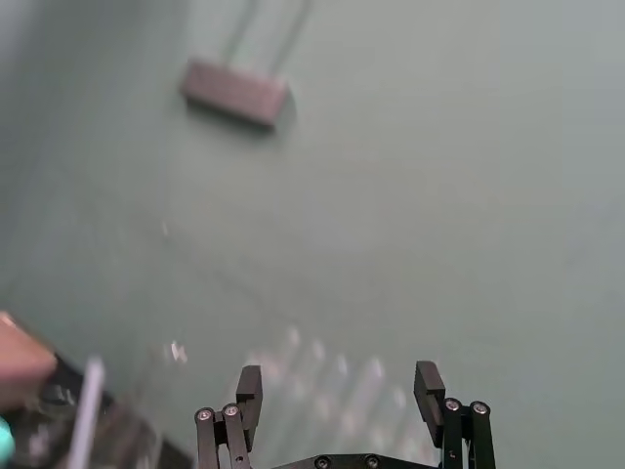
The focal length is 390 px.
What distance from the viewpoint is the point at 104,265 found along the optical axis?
2.859 ft

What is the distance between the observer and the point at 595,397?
0.58 metres

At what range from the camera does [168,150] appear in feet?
2.87

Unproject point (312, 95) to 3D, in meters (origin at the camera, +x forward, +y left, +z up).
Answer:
(0.794, 0.007, 0.301)

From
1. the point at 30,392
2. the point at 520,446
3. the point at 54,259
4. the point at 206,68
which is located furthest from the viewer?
the point at 54,259

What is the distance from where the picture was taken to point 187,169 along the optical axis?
85.2cm

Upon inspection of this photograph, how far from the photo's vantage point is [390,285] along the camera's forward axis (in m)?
0.69

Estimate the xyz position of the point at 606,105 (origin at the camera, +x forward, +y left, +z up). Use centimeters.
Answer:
(63.1, -48.1, 22.5)

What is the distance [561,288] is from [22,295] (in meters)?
1.15

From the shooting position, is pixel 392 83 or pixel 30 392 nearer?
pixel 30 392

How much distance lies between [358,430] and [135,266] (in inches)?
28.23

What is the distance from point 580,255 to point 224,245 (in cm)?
64.2

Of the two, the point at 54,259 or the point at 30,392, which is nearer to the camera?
the point at 30,392

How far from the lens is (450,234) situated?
675 mm

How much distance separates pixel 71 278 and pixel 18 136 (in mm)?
452

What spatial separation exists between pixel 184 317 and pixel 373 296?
15.48 inches

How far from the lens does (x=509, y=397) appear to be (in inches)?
23.92

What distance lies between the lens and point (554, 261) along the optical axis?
621 millimetres

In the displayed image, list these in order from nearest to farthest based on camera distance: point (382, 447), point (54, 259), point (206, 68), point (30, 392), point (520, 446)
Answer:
point (382, 447) → point (30, 392) → point (520, 446) → point (206, 68) → point (54, 259)

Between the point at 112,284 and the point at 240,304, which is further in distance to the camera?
the point at 112,284

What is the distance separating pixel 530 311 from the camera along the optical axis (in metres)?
0.62

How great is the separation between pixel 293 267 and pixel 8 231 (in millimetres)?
779

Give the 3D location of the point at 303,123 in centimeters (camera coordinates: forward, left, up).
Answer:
(79.0, 2.7, 24.1)
